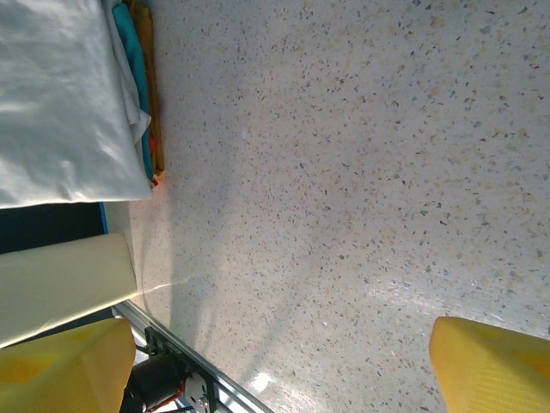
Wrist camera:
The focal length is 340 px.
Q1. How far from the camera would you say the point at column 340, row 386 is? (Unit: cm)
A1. 26.8

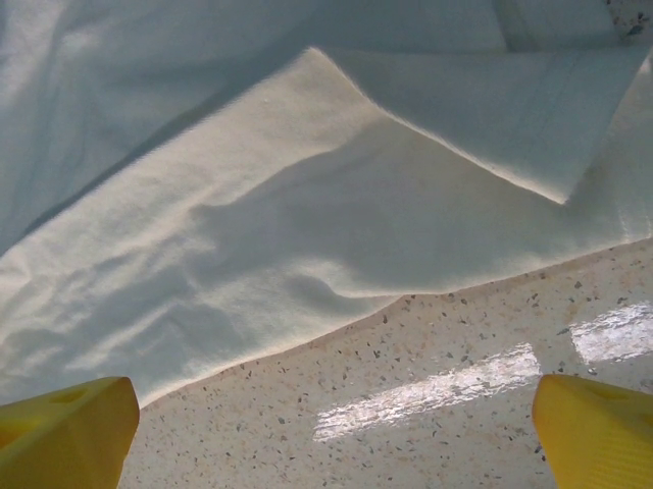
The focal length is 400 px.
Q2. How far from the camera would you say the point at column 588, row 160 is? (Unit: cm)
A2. 10.2

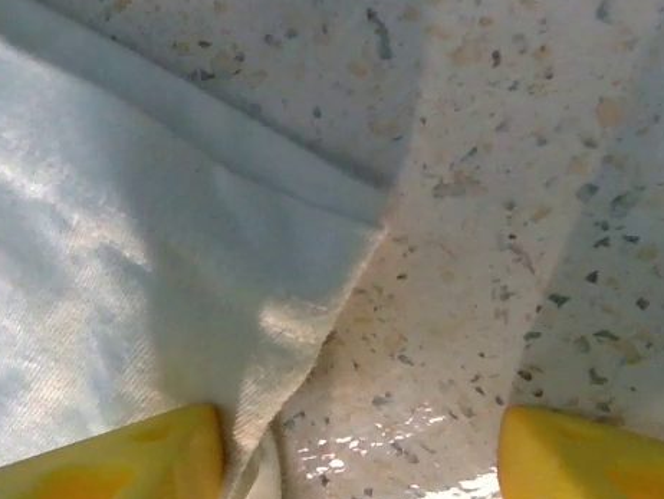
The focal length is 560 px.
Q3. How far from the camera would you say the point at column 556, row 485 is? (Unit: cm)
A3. 6.9

